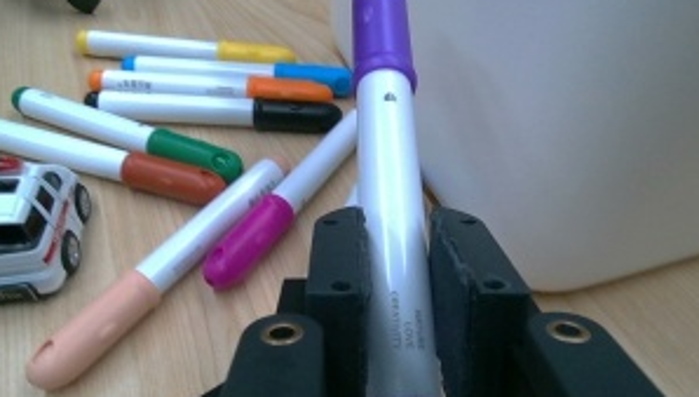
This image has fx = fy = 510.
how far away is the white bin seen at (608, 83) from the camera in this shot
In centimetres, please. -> roughly 13.6cm
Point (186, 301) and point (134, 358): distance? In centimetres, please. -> roughly 2.8cm
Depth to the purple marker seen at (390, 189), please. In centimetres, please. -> roughly 10.7cm
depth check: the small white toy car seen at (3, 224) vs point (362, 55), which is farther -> the small white toy car seen at (3, 224)
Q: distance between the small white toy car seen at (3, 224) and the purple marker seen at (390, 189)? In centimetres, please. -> roughly 14.1cm
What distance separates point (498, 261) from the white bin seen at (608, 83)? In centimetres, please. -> roughly 8.3cm
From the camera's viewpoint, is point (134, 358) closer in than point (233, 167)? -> yes
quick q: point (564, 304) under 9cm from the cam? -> no
